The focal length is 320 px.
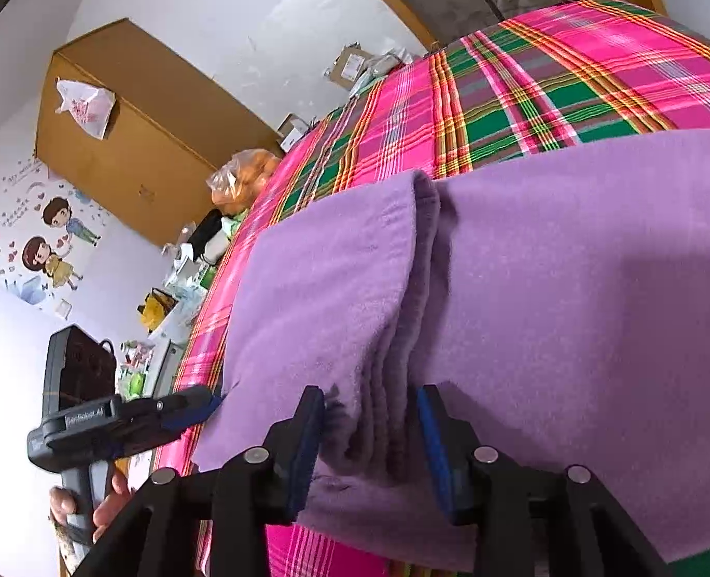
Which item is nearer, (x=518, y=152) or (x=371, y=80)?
(x=518, y=152)

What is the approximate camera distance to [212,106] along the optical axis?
1.34 metres

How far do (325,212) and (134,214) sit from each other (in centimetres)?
185.2

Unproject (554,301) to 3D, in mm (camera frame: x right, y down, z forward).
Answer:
(73, 4, 100)

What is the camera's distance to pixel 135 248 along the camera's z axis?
1.61 m

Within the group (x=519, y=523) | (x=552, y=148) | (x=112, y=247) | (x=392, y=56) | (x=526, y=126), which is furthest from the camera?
(x=112, y=247)

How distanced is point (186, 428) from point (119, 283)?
1.76 m

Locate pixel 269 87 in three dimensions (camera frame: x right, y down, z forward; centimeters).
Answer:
(-47.2, -110.2, 143.9)

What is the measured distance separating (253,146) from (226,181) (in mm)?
546

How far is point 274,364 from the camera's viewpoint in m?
0.18

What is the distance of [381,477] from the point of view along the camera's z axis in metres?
0.11

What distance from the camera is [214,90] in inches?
54.14

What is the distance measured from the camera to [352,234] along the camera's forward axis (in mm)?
178

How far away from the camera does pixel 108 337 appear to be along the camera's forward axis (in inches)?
52.44

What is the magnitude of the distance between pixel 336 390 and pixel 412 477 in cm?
4.7

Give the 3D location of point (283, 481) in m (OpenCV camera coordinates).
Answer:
(-0.019, 0.048, 0.068)

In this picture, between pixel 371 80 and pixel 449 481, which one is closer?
pixel 449 481

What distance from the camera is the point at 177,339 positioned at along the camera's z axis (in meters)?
1.45

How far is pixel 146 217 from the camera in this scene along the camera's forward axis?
4.956 ft

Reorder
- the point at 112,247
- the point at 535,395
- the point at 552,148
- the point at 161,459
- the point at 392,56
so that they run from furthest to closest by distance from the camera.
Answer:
1. the point at 112,247
2. the point at 392,56
3. the point at 161,459
4. the point at 552,148
5. the point at 535,395

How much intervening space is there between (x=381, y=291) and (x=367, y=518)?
0.10 metres

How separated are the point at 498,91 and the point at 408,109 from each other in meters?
0.13

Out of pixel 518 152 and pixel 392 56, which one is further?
pixel 392 56
